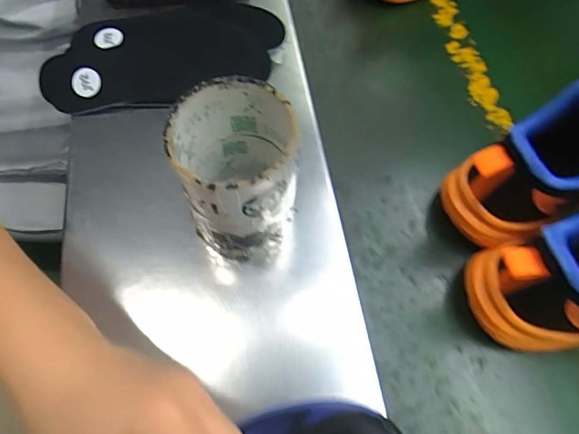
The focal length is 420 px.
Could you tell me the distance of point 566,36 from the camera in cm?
62.4

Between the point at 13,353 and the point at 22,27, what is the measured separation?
2.351 feet

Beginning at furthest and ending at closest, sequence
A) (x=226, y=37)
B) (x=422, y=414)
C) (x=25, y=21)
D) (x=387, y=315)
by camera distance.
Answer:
(x=25, y=21) > (x=226, y=37) > (x=387, y=315) > (x=422, y=414)

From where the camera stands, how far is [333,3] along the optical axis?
1.692ft

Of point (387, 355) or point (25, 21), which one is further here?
point (25, 21)

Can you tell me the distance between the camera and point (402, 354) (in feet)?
1.098

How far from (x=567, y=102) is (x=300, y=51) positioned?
0.850ft

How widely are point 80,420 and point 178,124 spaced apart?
17.8 centimetres

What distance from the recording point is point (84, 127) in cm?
39.7

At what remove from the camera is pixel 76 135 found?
393 millimetres

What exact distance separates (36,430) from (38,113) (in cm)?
76.5

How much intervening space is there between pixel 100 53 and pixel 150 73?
5.6cm

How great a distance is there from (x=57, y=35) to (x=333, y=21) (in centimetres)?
48.9

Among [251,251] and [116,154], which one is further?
[116,154]

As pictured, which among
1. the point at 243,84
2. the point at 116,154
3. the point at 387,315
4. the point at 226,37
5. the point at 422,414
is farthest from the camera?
the point at 226,37

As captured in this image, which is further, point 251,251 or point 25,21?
point 25,21

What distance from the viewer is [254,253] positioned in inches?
13.21

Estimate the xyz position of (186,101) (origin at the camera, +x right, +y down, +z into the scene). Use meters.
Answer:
(-0.066, -0.074, 0.265)

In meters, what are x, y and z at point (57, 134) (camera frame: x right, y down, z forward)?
(-0.442, -0.156, 0.774)

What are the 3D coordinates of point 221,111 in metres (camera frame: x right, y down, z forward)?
(-0.048, -0.075, 0.294)

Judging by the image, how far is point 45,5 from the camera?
662mm

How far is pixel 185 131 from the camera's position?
28.1 centimetres

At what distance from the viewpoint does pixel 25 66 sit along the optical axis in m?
0.727
